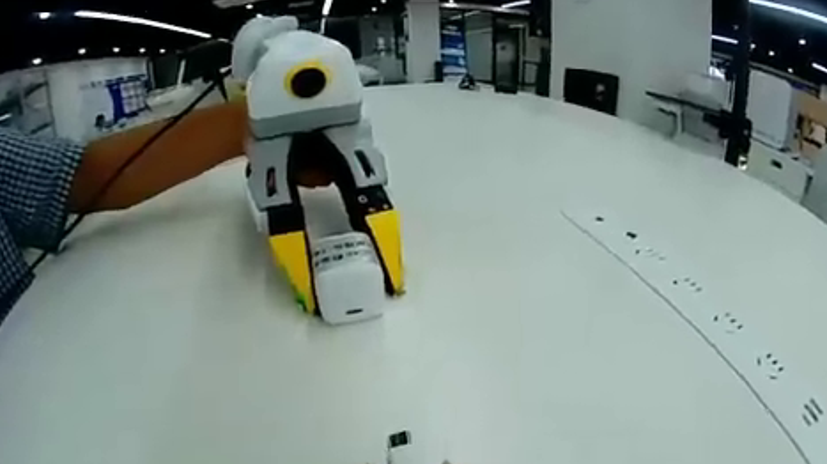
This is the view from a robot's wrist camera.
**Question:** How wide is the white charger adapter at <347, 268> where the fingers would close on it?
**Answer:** 35 millimetres

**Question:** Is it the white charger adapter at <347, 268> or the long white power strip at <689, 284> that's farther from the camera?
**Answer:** The long white power strip

